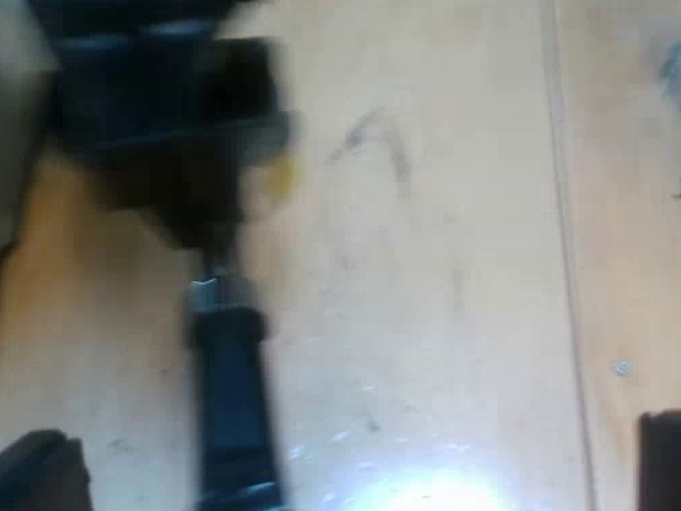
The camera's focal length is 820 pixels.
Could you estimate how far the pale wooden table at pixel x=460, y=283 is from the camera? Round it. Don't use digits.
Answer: Thirty-five centimetres.
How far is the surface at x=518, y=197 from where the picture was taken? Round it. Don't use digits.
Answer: Thirty-six centimetres.
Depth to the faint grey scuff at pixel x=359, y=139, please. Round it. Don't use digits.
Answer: Thirty-eight centimetres.
